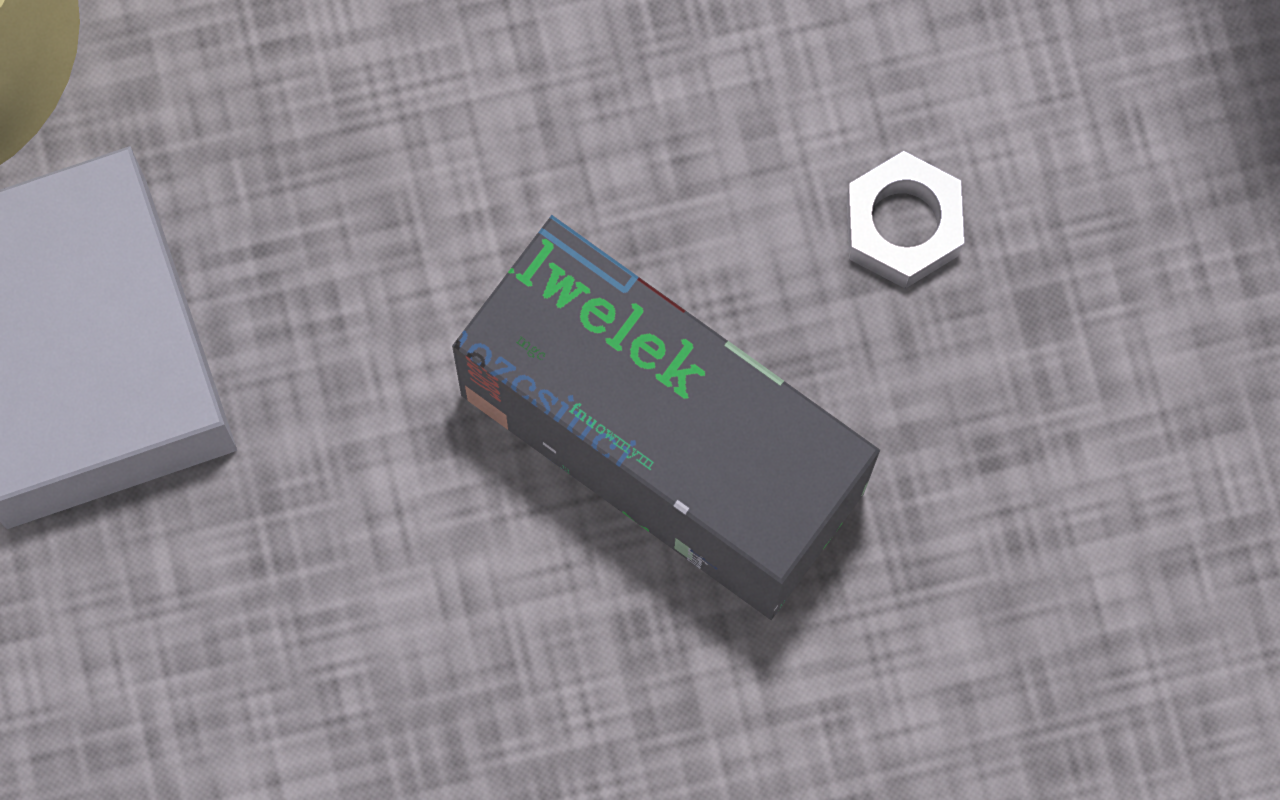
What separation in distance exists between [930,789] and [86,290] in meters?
0.22

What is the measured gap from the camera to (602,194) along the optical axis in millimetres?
924

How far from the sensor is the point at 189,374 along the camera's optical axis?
88.0 cm

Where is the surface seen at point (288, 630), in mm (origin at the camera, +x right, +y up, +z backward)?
(-81, -53, -903)

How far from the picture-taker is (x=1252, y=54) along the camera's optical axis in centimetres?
93.2

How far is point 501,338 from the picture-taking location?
2.815 feet

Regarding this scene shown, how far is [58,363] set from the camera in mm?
880

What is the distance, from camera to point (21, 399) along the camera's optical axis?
2.883ft

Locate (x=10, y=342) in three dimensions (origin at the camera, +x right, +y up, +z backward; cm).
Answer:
(-14.1, 1.3, -88.1)

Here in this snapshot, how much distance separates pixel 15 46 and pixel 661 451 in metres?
0.17

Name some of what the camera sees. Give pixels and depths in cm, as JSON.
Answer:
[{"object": "nut", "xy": [921, 186], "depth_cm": 91.4}]

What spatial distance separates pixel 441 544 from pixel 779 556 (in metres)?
0.10

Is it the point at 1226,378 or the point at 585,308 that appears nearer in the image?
the point at 585,308

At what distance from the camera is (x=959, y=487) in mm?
911

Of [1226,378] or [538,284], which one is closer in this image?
[538,284]

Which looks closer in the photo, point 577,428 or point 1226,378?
point 577,428

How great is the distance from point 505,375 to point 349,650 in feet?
0.28

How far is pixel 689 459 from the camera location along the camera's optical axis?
85.3 centimetres
